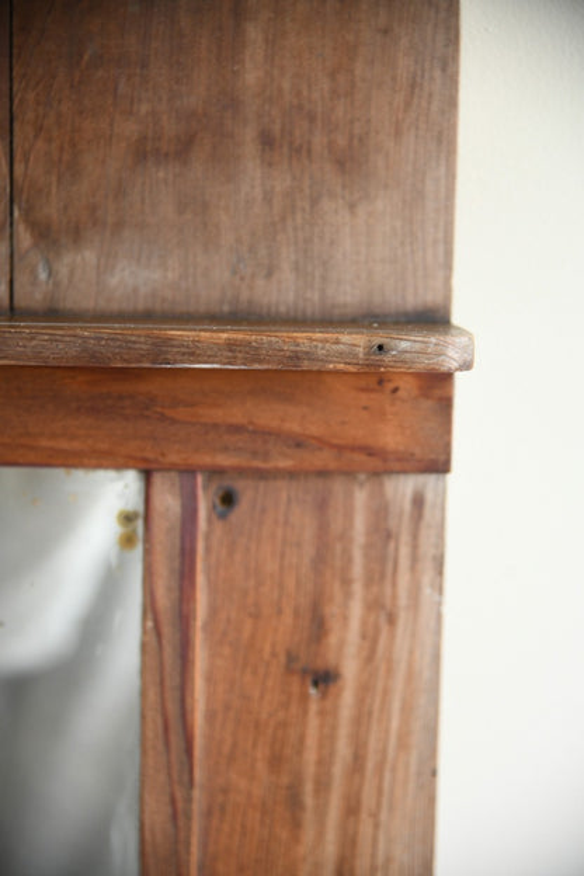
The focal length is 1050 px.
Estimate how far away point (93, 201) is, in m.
0.416
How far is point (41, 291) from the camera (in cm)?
42.1
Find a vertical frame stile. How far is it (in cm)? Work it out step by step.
Position in the image: (169, 671)
Edges: (166, 871), (171, 472)
Apparent span = √((171 - 166)² + (871 - 472)²) = 399 px
Actual span ≈ 16.0 cm
Depth = focal length × actual span / apparent span = 1050 × 16.0 / 399 = 42.1 cm
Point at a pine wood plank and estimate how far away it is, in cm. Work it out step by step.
Position in the image: (317, 674)
Edges: (309, 873), (326, 478)
Apparent span = √((326 - 309)² + (873 - 478)²) = 395 px
Actual span ≈ 16.0 cm
Depth = focal length × actual span / apparent span = 1050 × 16.0 / 395 = 42.5 cm
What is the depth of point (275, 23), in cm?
40.5
